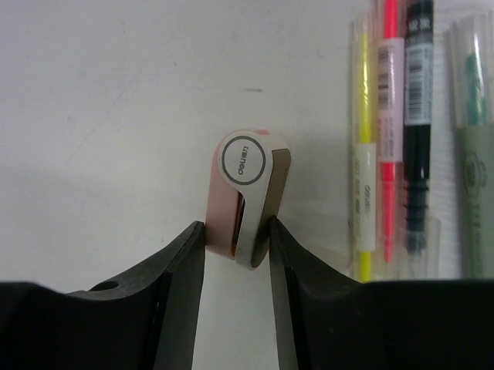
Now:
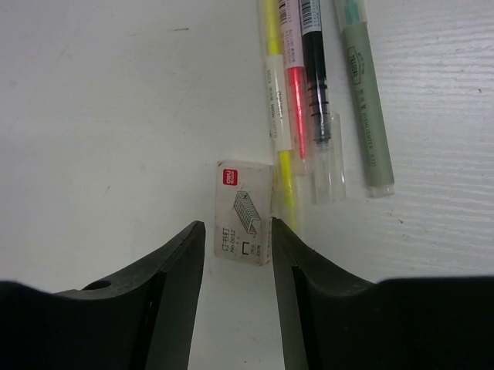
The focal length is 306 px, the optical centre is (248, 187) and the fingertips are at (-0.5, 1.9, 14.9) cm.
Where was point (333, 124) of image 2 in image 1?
[431, 231]
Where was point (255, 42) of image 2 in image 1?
[343, 121]
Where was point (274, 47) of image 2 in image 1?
[367, 134]
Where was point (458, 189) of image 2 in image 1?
out of view
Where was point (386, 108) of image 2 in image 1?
out of view
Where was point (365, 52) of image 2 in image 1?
[489, 162]
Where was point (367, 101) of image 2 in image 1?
[484, 219]
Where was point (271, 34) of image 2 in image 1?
[365, 118]
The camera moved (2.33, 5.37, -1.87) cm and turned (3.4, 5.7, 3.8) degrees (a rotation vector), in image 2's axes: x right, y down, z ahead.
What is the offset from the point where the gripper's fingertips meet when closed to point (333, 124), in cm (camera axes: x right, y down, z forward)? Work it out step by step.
Same point in image 1: (431, 231)
Lens distortion: small
Corrected for the turn = (431, 231) rotated by (-3.4, -5.7, -3.8) degrees = (396, 236)
Parallax in y = 236 - 124 = 112 px
Pixels from centre = 236 - 187 = 49 px
Depth = (focal length * move down - pixels from centre * move ahead) / parallax = (306 * 5.37 - 49 * (-1.87)) / 112 = (1643.22 - (-91.63)) / 112 = 1734.85 / 112 = 15.5 cm
Right of the camera = (x - centre x) * depth / focal length = (333 - 248) * 15.5 / 306 = 4.3 cm
Down from the camera = (y - centre y) * depth / focal length = (124 - 187) * 15.5 / 306 = -3.2 cm
Offset = (right, down, depth) - fingertips = (4.3, -3.2, 15.5) - (-0.5, 1.9, 14.9) = (4.8, -5.1, 0.6) cm
Between the fingers? no
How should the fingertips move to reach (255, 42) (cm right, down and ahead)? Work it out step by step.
Same point in image 1: (343, 121)
Lens distortion: small
Corrected for the turn = (343, 121) rotated by (-3.4, -5.7, -3.8) degrees = (306, 136)
Parallax in y = 136 - 42 = 94 px
Pixels from centre = 136 - 187 = -51 px
Depth = (focal length * move down - pixels from centre * move ahead) / parallax = (306 * 5.37 - (-51) * (-1.87)) / 94 = (1643.22 - 95.37) / 94 = 1547.85 / 94 = 16.5 cm
Right of the camera = (x - centre x) * depth / focal length = (255 - 248) * 16.5 / 306 = 0.4 cm
Down from the camera = (y - centre y) * depth / focal length = (42 - 187) * 16.5 / 306 = -7.8 cm
Offset = (right, down, depth) - fingertips = (0.4, -7.8, 16.5) - (-0.5, 1.9, 14.9) = (0.9, -9.7, 1.6) cm
Between the fingers? no
